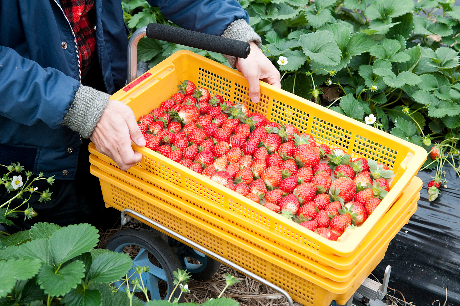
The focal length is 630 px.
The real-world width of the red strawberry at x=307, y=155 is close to 3.9 cm.
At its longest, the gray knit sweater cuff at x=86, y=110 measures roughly 7.3 cm.
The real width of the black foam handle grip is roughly 2.6 cm.
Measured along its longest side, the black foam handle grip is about 18.4 cm.
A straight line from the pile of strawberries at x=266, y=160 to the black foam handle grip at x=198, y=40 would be 24.6 cm long.
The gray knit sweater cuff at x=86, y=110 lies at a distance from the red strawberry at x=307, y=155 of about 38.9 cm.
